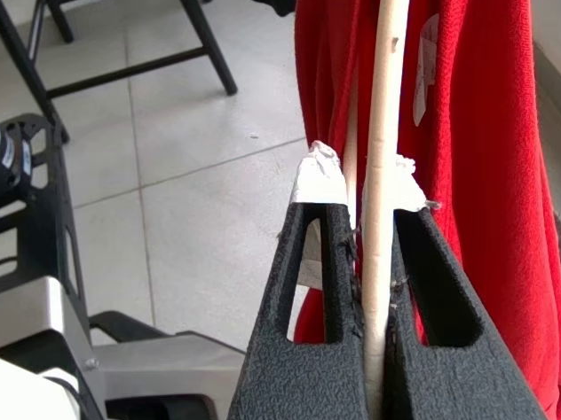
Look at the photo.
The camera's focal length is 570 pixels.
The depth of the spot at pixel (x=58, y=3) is 1456 millimeters.
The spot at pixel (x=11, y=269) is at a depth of 591 millimeters.
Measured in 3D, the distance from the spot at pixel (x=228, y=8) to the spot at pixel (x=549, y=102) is 847 millimeters.
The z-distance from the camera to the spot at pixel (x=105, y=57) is 1490 millimeters.
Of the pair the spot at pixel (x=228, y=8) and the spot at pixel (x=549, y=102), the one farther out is the spot at pixel (x=228, y=8).
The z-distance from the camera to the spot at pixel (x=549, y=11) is 1015 millimeters.
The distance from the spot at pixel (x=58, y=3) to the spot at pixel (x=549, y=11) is 1150 millimeters.
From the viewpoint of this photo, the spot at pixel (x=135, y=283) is 1095 millimeters away.
